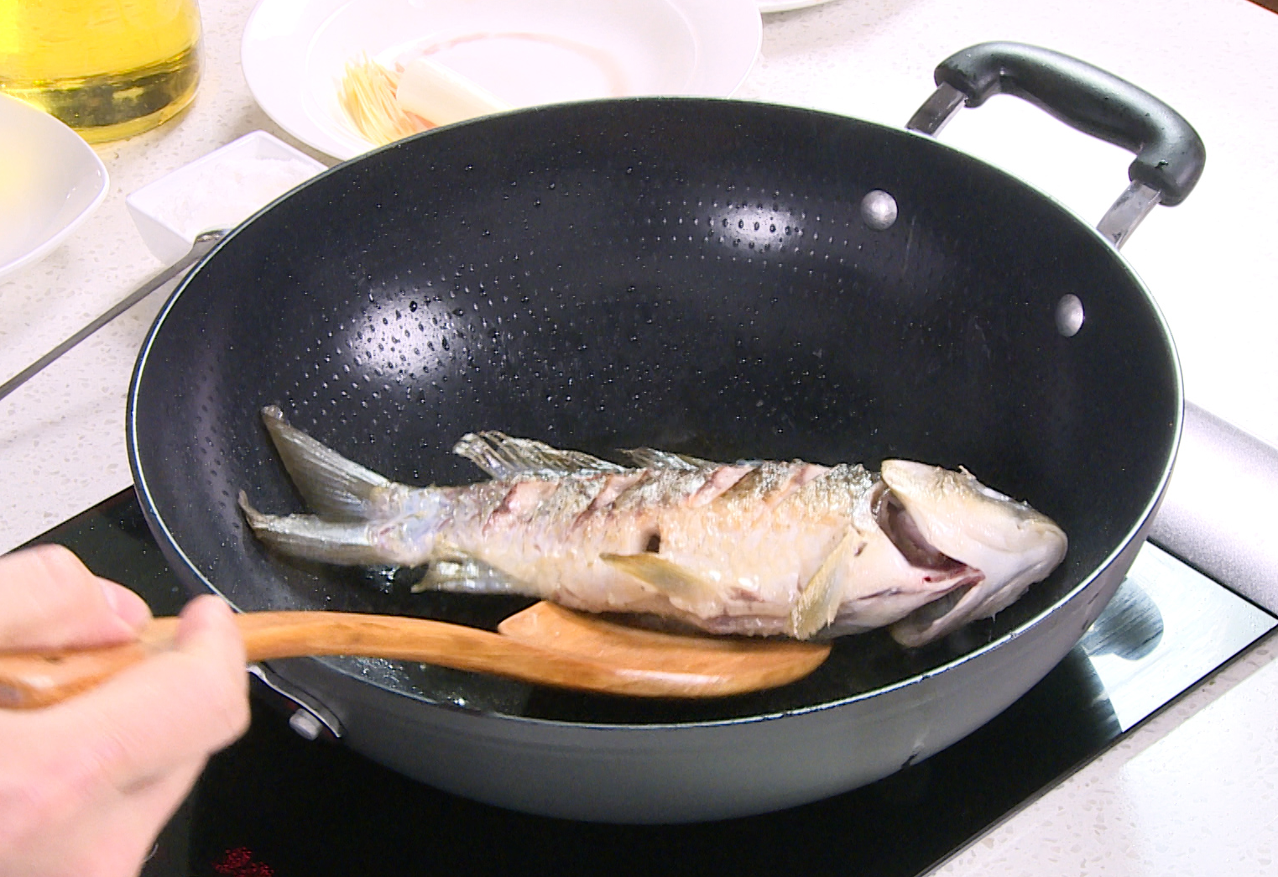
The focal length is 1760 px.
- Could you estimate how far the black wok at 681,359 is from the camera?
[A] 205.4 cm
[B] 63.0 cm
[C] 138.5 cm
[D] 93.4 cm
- B
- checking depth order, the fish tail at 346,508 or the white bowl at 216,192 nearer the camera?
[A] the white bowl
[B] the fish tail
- B
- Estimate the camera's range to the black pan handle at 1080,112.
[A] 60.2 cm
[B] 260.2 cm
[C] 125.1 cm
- A
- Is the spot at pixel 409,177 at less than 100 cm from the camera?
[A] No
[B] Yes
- B
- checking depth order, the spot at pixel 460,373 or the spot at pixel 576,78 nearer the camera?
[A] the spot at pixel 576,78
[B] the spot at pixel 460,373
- B
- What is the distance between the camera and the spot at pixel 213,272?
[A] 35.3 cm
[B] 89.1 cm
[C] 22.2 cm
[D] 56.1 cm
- D
